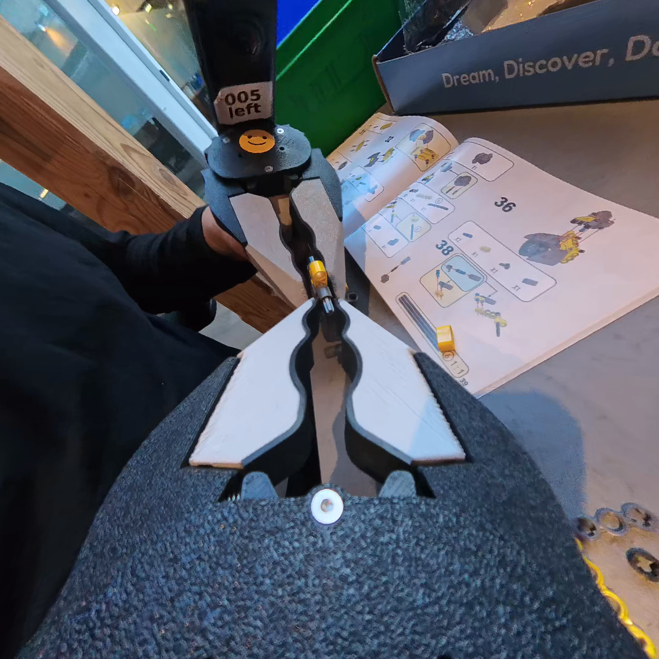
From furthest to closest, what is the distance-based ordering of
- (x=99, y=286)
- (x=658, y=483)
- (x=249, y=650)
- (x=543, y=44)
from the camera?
(x=99, y=286) > (x=543, y=44) > (x=658, y=483) > (x=249, y=650)

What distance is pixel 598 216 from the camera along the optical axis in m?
0.148

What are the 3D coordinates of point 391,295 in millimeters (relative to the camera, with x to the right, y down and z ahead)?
(44, -25, 197)

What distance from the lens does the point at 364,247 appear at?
22.9 centimetres

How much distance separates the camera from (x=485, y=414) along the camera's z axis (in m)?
0.075

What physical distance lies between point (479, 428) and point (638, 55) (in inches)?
9.36

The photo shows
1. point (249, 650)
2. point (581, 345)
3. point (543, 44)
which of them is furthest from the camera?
point (543, 44)

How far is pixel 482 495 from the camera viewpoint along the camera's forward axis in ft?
0.188

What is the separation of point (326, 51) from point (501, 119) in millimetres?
211

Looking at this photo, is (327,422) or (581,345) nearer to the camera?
(581,345)

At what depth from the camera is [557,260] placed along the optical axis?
5.88 inches

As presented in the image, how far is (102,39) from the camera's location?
119.47 inches

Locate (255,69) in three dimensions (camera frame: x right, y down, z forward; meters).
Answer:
(-0.044, -0.157, 0.167)

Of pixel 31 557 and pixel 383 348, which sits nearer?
pixel 383 348

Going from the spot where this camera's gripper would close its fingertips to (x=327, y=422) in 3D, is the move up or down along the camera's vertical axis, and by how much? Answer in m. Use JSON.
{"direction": "down", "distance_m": 0.076}

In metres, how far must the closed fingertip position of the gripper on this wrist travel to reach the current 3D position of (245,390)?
0.082

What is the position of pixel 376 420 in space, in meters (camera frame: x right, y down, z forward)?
(0.012, 0.024, 0.073)

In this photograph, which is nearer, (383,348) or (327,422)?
(383,348)

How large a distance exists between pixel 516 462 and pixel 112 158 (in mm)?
872

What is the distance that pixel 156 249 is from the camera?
317 millimetres

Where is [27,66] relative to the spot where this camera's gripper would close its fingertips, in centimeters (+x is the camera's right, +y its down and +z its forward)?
(-59.4, -50.3, 39.1)

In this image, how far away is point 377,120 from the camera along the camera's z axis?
0.344 metres

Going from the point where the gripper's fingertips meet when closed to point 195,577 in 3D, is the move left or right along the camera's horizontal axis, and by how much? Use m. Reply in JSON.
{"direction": "left", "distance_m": 0.020}

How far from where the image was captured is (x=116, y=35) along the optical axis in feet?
10.895

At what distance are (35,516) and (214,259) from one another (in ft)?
0.780

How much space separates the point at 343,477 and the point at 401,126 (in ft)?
1.046

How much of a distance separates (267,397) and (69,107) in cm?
88.3
